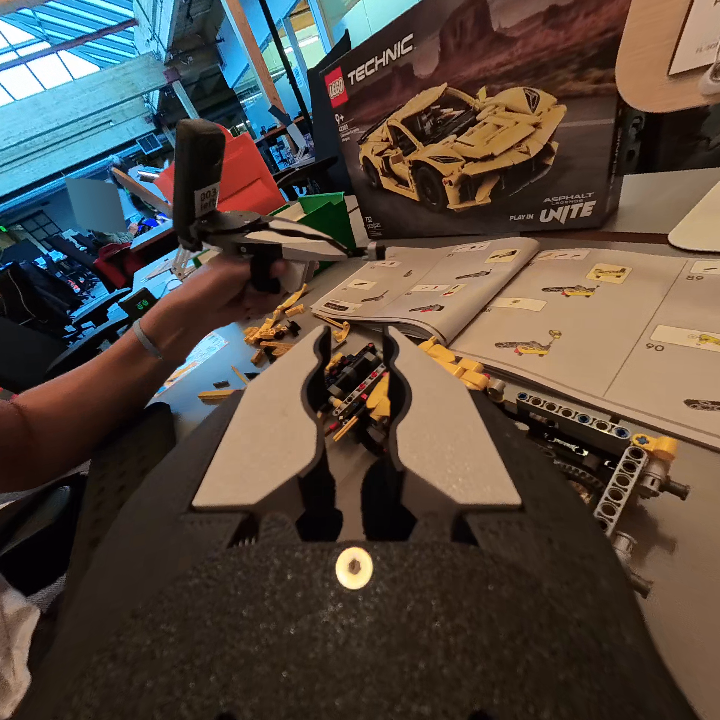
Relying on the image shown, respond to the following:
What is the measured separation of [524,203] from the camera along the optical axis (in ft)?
1.26

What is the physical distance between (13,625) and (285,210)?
71.9 cm

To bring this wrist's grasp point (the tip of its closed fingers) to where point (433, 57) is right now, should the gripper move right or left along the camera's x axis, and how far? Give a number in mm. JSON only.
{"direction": "right", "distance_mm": 87}

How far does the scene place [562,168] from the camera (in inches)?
13.28

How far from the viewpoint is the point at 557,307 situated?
277 mm

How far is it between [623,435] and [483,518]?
14.2 cm

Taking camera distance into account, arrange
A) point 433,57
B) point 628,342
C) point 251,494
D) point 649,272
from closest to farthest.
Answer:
1. point 251,494
2. point 628,342
3. point 649,272
4. point 433,57

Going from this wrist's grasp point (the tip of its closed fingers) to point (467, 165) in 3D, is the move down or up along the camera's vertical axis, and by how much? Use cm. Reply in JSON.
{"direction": "up", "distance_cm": 24.3}

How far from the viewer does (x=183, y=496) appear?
6.4 centimetres

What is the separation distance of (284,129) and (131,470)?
446.0 cm

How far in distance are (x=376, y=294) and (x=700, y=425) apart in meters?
0.33

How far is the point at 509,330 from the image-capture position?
0.28 metres

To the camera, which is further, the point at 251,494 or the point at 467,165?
the point at 467,165

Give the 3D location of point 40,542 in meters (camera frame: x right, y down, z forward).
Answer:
(-0.392, 0.224, 0.371)

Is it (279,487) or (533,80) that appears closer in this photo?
(279,487)

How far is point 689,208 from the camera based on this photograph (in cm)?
32.0

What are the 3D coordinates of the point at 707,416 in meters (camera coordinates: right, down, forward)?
(0.202, 0.033, 0.176)

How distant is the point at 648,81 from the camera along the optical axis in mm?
238

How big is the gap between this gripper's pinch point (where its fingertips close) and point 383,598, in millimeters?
118

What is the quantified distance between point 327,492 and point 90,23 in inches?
297.35

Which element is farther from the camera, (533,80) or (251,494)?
(533,80)

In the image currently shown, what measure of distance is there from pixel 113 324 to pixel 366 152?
77.9 cm

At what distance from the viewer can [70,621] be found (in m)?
0.05

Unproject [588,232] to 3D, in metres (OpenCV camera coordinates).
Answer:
(0.271, -0.151, 0.357)

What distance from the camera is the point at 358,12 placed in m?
4.19

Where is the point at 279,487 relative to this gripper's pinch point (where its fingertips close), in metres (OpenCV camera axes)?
(-0.017, 0.043, -0.086)

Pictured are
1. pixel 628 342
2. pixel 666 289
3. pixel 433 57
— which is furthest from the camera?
pixel 433 57
